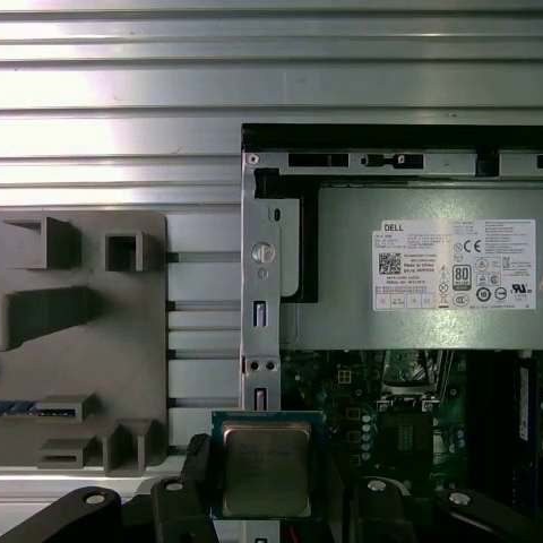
The white label located at <430, 265> has a depth from the camera of 0.209 meters.
A grasp on the white label located at <430, 265> requires a jaw opening of about 0.041 meters.
